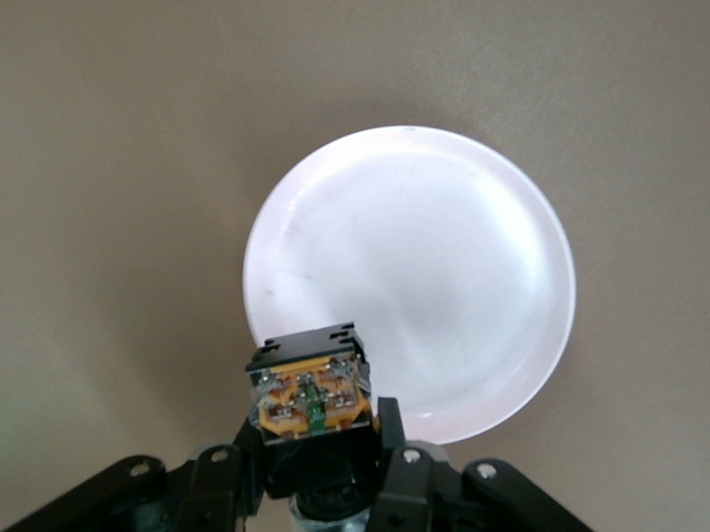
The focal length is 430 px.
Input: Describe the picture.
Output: A round, pale plate lies on a plain beige-brown surface, with black mechanical parts and a small black device with an orange and clear section in front of it.
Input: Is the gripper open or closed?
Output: The gripper appears to be closed around a small black device with an orange and clear section.
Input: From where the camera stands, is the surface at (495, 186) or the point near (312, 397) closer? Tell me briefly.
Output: The point near (312, 397) is in front.
